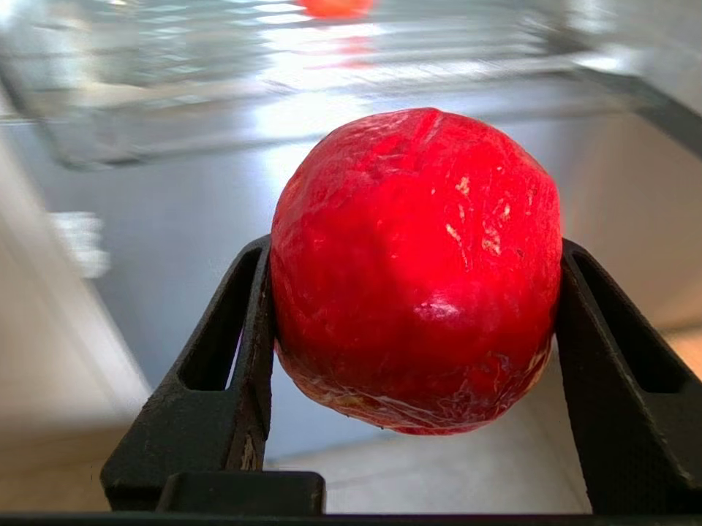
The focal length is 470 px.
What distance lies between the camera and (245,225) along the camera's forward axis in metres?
0.52

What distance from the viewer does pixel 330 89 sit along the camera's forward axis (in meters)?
0.44

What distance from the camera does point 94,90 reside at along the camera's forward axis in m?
0.43

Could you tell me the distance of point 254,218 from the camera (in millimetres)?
513

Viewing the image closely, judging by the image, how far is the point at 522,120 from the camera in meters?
0.51

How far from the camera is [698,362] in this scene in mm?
1038

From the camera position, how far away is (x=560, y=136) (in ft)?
1.80

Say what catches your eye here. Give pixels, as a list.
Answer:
- glossy red round fruit (416, 271)
- drawer (197, 66)
- red-orange fruit (337, 5)

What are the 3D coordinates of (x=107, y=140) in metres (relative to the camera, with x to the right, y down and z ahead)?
(-0.229, -0.115, 0.456)

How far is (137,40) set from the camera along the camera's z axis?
0.42 meters
